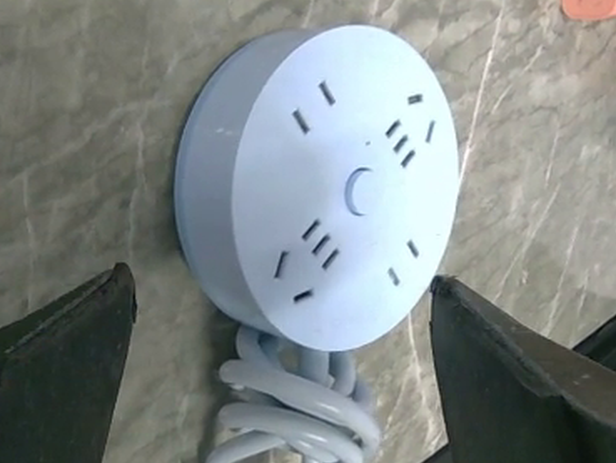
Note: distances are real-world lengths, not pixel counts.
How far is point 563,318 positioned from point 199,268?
276mm

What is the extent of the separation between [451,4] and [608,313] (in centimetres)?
27.5

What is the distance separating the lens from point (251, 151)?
173 millimetres

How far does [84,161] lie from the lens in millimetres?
175

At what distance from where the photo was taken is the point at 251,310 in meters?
0.191

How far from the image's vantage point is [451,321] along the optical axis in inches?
5.08

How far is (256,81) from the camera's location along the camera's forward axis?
0.176 m

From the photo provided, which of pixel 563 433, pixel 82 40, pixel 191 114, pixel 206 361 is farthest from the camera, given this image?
pixel 206 361

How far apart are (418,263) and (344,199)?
0.144 ft

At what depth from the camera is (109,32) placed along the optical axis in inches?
6.68

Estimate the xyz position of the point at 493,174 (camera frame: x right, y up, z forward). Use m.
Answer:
(0.087, 0.027, 0.306)

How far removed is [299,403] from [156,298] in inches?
2.14

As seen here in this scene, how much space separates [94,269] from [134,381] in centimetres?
4.1

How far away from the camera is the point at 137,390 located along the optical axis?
8.07 inches

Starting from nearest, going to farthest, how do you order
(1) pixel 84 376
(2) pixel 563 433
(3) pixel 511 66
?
(2) pixel 563 433
(1) pixel 84 376
(3) pixel 511 66

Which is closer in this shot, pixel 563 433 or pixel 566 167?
pixel 563 433

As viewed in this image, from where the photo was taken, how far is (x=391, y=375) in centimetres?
29.2

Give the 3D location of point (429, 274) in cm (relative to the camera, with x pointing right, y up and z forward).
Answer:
(4.3, -1.5, 23.0)

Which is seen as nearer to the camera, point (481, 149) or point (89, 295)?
point (89, 295)

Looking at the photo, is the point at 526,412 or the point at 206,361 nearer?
the point at 526,412

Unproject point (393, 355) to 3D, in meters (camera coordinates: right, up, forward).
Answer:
(0.037, -0.054, 0.289)

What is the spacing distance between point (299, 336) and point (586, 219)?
25.4cm

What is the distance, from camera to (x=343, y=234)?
19.8cm
